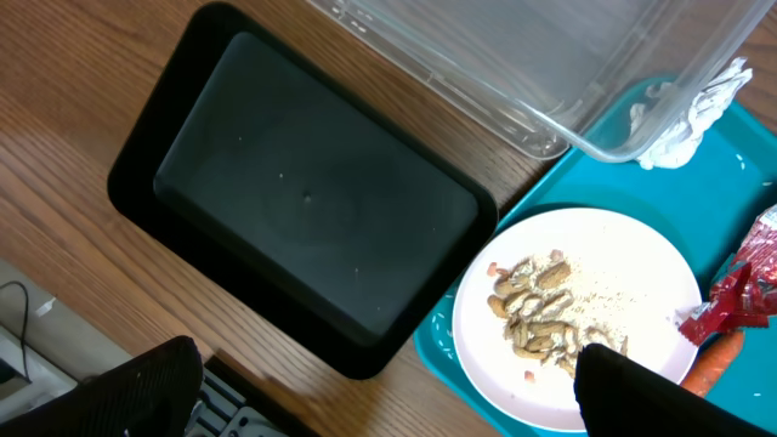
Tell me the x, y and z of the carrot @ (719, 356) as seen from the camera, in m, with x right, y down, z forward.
0.255, 0.106, 0.302
